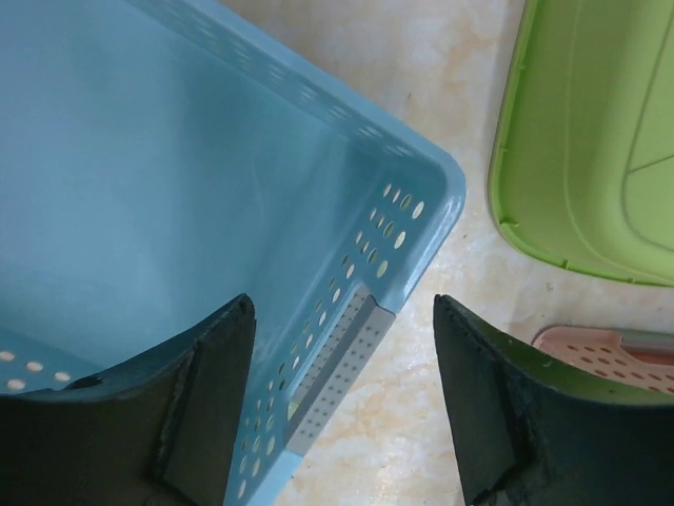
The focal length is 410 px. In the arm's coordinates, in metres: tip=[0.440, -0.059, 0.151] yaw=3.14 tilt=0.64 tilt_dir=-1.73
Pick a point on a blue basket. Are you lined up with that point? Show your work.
Blue basket: pixel (348, 253)
Where the gripper would land if lowered straight down: (327, 246)
Gap right in the image ≈ 0.010 m
Gap up in the image ≈ 0.000 m
Image right, in the arm's axes = (cos(yaw), sin(yaw)) = (cos(3.14), sin(3.14)) = (-1.000, 0.002)
Image up, in the arm's axes = (-sin(yaw), cos(yaw)) = (-0.002, -1.000)
Move = gap right × image right + gap up × image up = 0.010 × (-1.000, 0.002) + 0.000 × (-0.002, -1.000) = (-0.010, 0.000) m
Goal = tip + move = (0.440, -0.059) + (-0.010, 0.000) = (0.430, -0.059) m
Distance to move = √((-0.010)² + 0.000²) = 0.010 m
Lined up (within 0.02 m)? 0.010 < 0.02, so yes
